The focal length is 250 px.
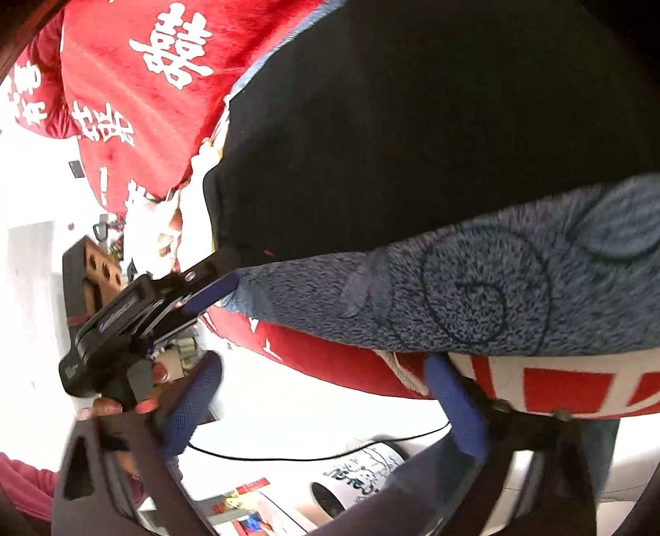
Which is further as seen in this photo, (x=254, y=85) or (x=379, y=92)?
(x=254, y=85)

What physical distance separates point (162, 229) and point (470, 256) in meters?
1.00

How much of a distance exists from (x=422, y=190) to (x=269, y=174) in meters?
0.13

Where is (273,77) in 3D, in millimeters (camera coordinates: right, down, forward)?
(-55, -221, 205)

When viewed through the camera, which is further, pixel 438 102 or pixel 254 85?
pixel 254 85

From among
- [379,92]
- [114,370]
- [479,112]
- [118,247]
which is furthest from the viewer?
[118,247]

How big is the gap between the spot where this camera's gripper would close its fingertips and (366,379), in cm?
8.4

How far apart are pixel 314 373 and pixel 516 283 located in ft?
0.72

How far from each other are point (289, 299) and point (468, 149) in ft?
0.48

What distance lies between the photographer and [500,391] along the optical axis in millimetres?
108

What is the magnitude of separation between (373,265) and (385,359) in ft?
0.26

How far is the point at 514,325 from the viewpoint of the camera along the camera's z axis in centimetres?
7.0

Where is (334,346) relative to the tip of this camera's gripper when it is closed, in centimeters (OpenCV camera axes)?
(0.7, 1.4, 6.8)

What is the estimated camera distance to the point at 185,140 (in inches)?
20.16

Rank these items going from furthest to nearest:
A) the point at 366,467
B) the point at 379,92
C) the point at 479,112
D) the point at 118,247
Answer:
the point at 118,247
the point at 366,467
the point at 379,92
the point at 479,112

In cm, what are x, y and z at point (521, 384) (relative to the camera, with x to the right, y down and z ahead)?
(10.1, 5.2, 9.3)

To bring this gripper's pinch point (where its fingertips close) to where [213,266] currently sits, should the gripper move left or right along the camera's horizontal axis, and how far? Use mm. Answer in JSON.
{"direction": "left", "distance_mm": 84}

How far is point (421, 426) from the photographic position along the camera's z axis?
0.64m

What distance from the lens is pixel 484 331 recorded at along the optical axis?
8.0 cm

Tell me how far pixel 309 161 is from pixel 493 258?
0.12 m

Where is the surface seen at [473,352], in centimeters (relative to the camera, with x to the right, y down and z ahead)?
(5.9, 2.8, 8.6)

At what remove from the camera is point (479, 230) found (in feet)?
0.24

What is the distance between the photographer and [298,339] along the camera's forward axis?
23.2 cm

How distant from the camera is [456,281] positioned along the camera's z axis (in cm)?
8.5

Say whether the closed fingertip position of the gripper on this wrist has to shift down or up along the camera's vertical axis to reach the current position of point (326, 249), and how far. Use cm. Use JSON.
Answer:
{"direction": "up", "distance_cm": 5.5}

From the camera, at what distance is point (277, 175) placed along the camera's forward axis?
0.557ft
